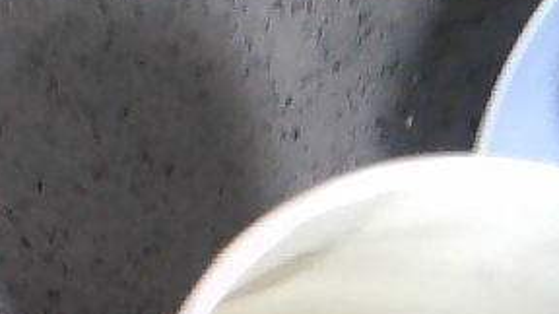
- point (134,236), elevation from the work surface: 0.0 cm.
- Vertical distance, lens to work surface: 23.1 cm.
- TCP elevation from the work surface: 11.0 cm.
